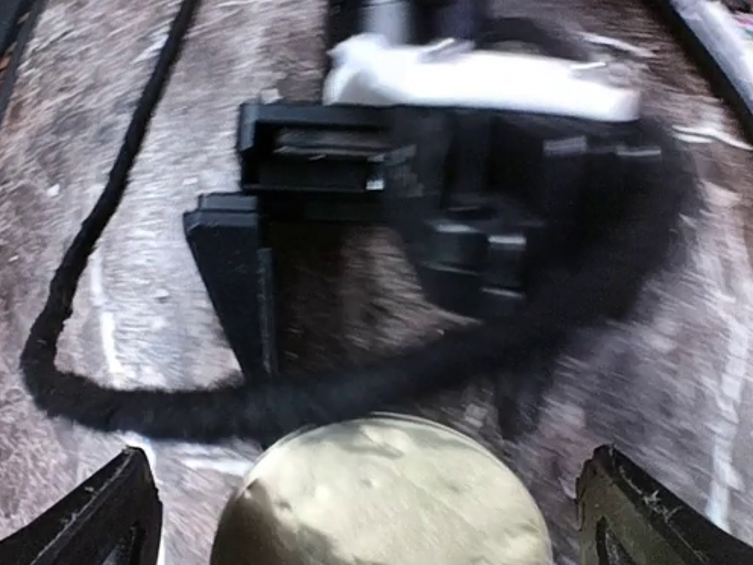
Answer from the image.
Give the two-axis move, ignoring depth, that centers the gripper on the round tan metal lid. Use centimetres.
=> right: 0.2 centimeters / down: 1.6 centimeters
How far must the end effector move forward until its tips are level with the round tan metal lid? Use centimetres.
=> 0.7 centimeters
